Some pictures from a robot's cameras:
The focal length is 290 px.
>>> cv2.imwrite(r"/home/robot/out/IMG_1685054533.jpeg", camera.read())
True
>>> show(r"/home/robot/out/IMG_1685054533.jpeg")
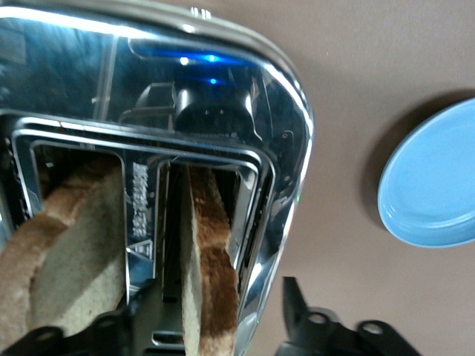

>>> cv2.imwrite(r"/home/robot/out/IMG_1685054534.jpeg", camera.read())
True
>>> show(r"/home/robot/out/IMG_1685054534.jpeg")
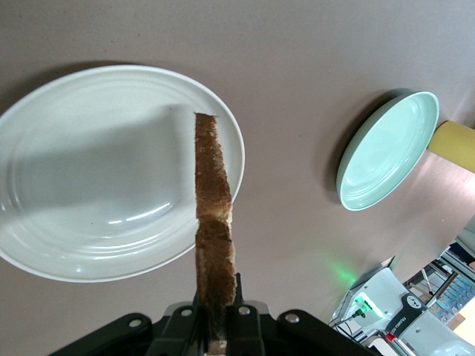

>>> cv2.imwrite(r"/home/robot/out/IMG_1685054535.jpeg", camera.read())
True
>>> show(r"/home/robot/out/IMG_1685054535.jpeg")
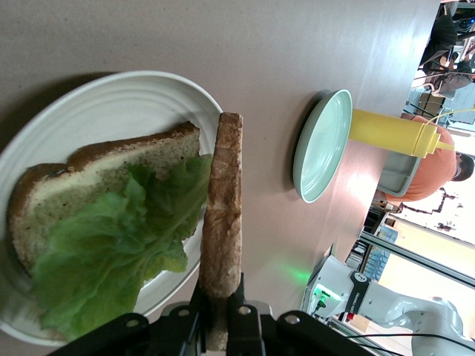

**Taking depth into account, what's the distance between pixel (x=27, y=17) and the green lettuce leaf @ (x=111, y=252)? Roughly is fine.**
132 millimetres.

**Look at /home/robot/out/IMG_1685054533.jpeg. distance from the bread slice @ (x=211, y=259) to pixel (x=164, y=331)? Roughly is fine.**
101 millimetres.

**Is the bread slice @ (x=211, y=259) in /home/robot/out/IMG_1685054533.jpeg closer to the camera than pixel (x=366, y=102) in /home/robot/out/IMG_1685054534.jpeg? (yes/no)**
Yes.

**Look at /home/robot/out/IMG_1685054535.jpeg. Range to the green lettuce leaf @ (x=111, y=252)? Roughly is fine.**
178 millimetres.

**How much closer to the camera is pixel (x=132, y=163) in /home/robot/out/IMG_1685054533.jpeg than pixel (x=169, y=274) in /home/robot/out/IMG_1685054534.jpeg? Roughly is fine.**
226 millimetres.

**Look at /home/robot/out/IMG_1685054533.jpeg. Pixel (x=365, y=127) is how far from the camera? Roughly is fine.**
311 millimetres.

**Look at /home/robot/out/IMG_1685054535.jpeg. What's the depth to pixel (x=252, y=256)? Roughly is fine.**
453 millimetres.

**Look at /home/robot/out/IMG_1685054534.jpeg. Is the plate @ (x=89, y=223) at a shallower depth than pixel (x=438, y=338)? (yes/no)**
Yes.

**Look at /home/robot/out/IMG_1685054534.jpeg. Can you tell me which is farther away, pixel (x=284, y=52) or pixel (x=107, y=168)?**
Pixel (x=284, y=52).

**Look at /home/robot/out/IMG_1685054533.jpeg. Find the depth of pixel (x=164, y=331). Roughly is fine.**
197 millimetres.

